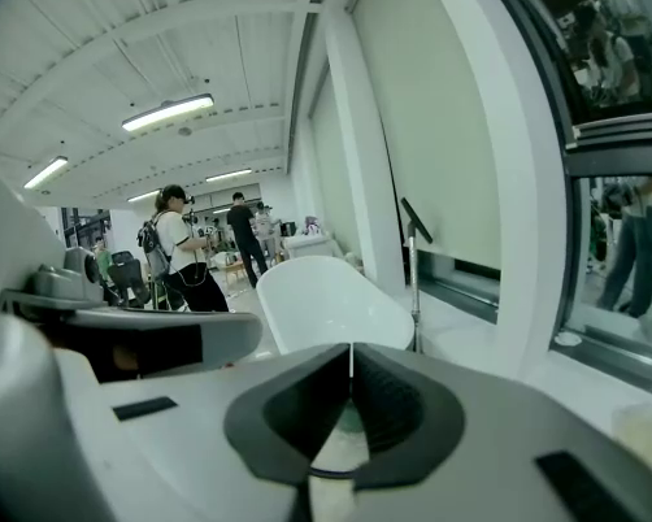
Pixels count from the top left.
Which sits closer to the camera, the point at (224, 101) or the point at (368, 162), in this frame?
the point at (368, 162)
From where this photo was taken, how far away is the point at (412, 72)? In centimetres, please.
62.4 cm
need distance the point at (412, 72) to the point at (503, 370)
In centimetres, please.
123.2 cm
How much farther into the scene does the point at (417, 172) lie than the point at (496, 205)? In centimetres, please.
36.2 cm
distance from camera to the point at (503, 370)? In centimetres, please.
37.1 cm
Can you estimate how far the point at (224, 101) is from the point at (496, 205)? In centimetres, please.
354.5 cm
Using depth, how far is the point at (360, 149) from the point at (368, 162)? In centimetres, please.
9.2 cm
